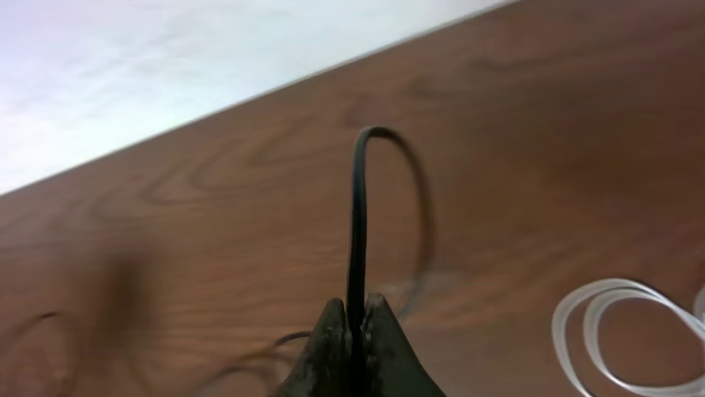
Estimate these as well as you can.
### Between the spot at (579, 199) and the spot at (652, 313), which is nearer the lens? Answer in a sentence.
I'd say the spot at (652, 313).

### What's the z-distance of the spot at (17, 350) from the camera? (in mm) A rough figure will do. Answer in a sentence.
The spot at (17, 350) sits about 554 mm away.

### the depth at the spot at (404, 20)? (in mm) A rough figure will do. Tell me briefly.
476 mm, roughly.

### Depth to the spot at (409, 2), please. (in mm) A rough figure will do. Tell me briefly.
Depth: 453 mm.

### Which is closest to the camera between the spot at (234, 263) and the spot at (168, 167)? Tell me briefly.
Going with the spot at (234, 263).

### What's the straight distance from the spot at (652, 313) over to the spot at (168, 167)? (in mm) A rough figure will do. Tell me briefly.
598 mm or so.

### I'm wondering how far the spot at (17, 350) is from the spot at (404, 20). (in mm) A rough figure will do. Tell me briefly.
approx 710 mm

